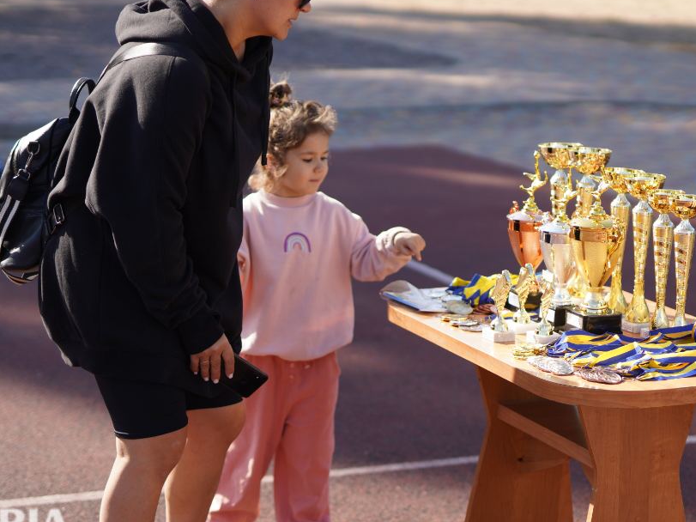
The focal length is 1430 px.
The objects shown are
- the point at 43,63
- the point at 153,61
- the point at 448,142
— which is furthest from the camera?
the point at 43,63

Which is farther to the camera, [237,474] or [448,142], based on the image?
[448,142]

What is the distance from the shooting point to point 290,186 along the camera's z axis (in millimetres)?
4363

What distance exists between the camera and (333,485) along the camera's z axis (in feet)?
17.6

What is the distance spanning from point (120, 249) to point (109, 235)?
15cm

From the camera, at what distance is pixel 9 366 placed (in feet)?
22.1

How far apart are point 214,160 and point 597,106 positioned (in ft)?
38.1

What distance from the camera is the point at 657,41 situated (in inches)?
836

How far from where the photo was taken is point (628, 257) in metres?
8.94

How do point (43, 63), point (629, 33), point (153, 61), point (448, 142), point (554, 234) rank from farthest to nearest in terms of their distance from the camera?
point (629, 33) → point (43, 63) → point (448, 142) → point (554, 234) → point (153, 61)

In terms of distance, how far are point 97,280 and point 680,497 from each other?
1.60 meters

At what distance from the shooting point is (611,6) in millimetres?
26895

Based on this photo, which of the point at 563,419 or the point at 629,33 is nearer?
the point at 563,419

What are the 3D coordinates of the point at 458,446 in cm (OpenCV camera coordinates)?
(45, 75, 578)

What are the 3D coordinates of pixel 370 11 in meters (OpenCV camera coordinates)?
(0.39, -4.35, 24.93)

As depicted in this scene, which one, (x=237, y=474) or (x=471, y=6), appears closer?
(x=237, y=474)

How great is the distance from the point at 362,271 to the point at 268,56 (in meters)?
0.92

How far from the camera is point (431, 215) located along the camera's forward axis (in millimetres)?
9976

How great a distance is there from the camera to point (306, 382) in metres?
4.54

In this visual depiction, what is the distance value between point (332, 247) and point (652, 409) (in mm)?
1197

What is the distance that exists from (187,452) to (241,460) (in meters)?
0.64

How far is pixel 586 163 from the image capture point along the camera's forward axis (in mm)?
4157

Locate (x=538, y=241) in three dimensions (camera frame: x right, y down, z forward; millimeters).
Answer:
(561, -57, 4198)
